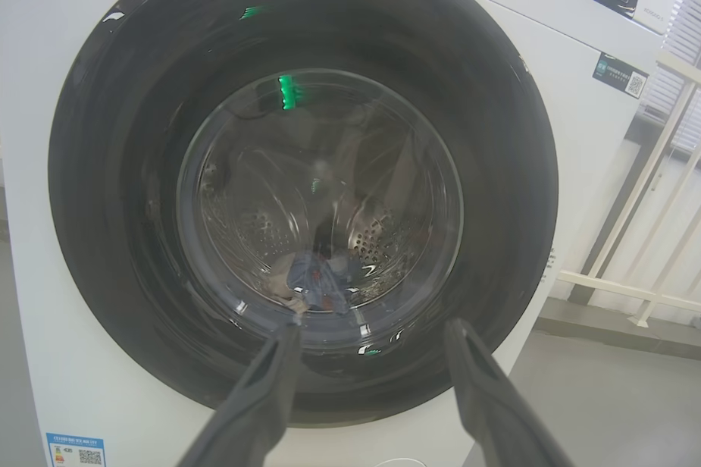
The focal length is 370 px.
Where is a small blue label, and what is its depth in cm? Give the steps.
Position in the image: (78, 459)
Edge pixels: (52, 461), (105, 463)
Size in pixels = sqrt((105 - 52)^2 + (463 - 461)^2) = 53 px
Physical size ≈ 6.6 cm
Depth = focal length * physical size / size in pixels = 370 * 6.6 / 53 = 46.1 cm
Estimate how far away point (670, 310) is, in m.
1.686
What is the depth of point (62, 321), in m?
0.367
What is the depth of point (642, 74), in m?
0.376
